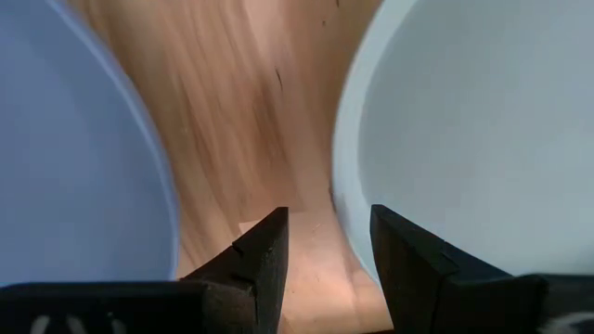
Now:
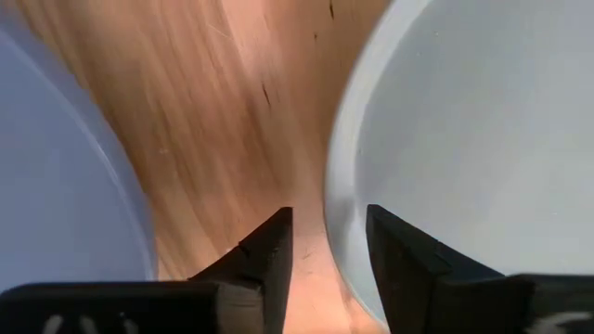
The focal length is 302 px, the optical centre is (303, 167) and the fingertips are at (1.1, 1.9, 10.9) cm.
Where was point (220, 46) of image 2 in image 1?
[238, 31]
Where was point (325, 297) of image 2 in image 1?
[329, 270]
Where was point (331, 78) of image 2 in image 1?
[337, 61]
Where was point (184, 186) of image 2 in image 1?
[201, 162]
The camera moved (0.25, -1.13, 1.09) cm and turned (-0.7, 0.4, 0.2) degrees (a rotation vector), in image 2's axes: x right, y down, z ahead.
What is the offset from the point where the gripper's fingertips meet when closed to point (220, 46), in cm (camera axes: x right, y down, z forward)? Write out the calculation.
Same point in image 1: (238, 31)
Lens distortion: small
Corrected for the turn = (238, 31) rotated by (0.7, -0.4, -0.2) degrees = (235, 27)
Parallax in y = 27 - 46 = -19 px
Pixels from centre = 27 - 167 = -140 px
Depth = (focal length * move down - pixels from centre * move ahead) / parallax = (302 * (-1.13) - (-140) * 1.09) / (-19) = (-341.26 - (-152.6)) / (-19) = -188.66 / (-19) = 9.9 cm
Right of the camera = (x - centre x) * depth / focal length = (220 - 303) * 9.9 / 302 = -2.7 cm
Down from the camera = (y - centre y) * depth / focal length = (46 - 167) * 9.9 / 302 = -4.0 cm
From the fingertips = (right, down, depth) - fingertips = (-2.7, -4.0, 9.9) - (1.1, 1.9, 10.9) = (-3.8, -5.9, -1.0) cm
Would closing now pinch that exact spot? no
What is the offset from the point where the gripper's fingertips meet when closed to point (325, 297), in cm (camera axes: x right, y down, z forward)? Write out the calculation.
Same point in image 1: (329, 270)
Lens distortion: small
Corrected for the turn = (329, 270) rotated by (0.7, -0.4, -0.2) degrees = (327, 266)
Parallax in y = 266 - 297 = -31 px
Pixels from centre = 266 - 167 = 99 px
Depth = (focal length * move down - pixels from centre * move ahead) / parallax = (302 * (-1.13) - 99 * 1.09) / (-31) = (-341.26 - 107.91) / (-31) = -449.17 / (-31) = 14.5 cm
Right of the camera = (x - centre x) * depth / focal length = (325 - 303) * 14.5 / 302 = 1.1 cm
Down from the camera = (y - centre y) * depth / focal length = (297 - 167) * 14.5 / 302 = 6.2 cm
From the fingertips = (right, down, depth) - fingertips = (1.1, 6.2, 14.5) - (1.1, 1.9, 10.9) = (0.0, 4.3, 3.6) cm
Would closing now pinch that exact spot? no
